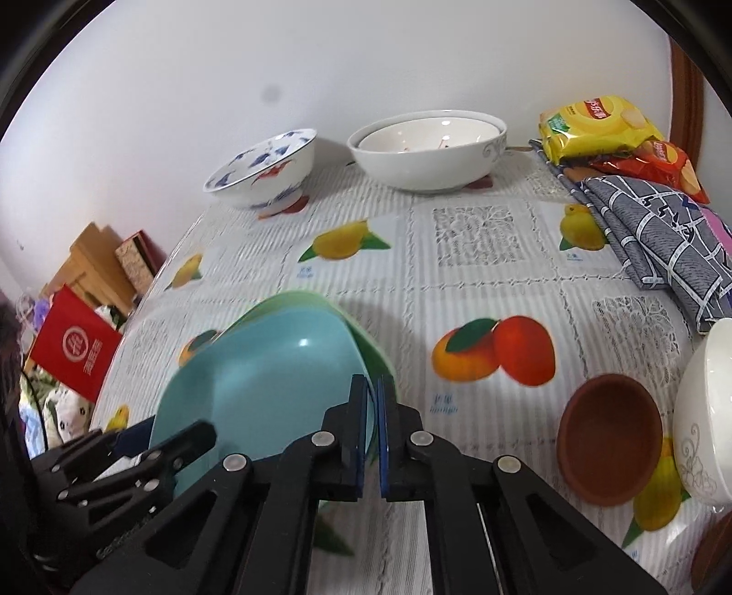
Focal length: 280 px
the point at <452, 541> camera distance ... 4.1 cm
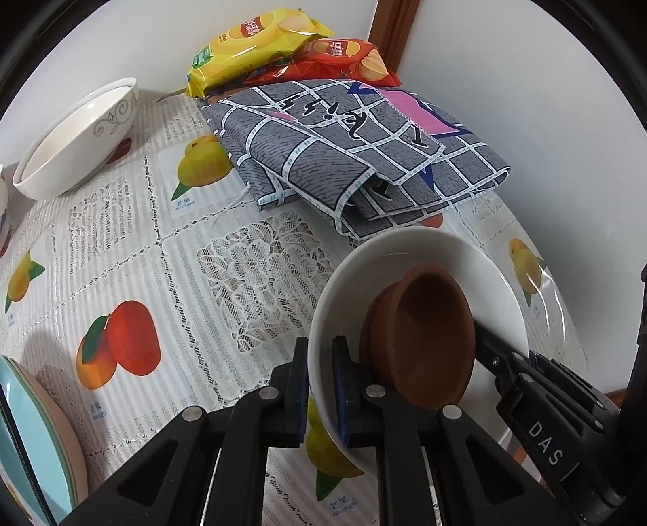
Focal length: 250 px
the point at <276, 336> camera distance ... 14.3 cm
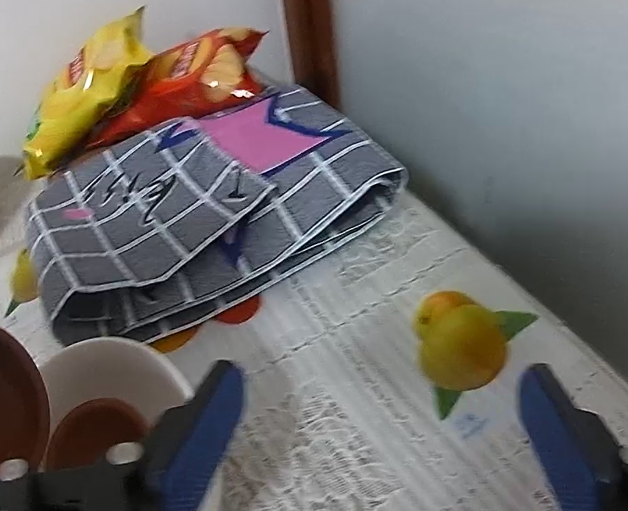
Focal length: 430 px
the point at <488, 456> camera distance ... 18.3 cm
